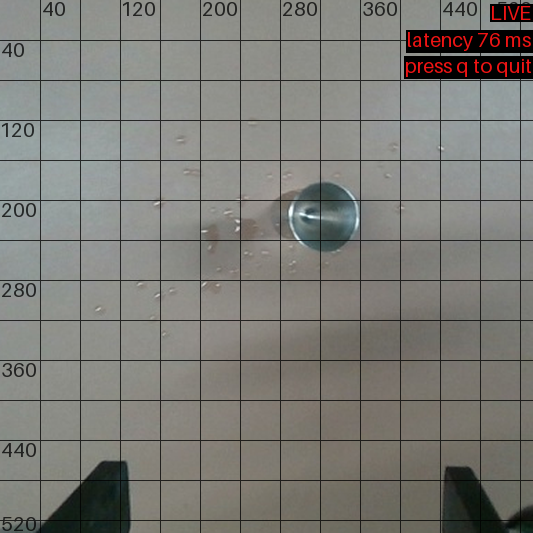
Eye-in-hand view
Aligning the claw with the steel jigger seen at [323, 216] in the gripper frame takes 12 mm right and 95 mm up.
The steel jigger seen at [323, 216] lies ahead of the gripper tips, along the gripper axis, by 208 mm.
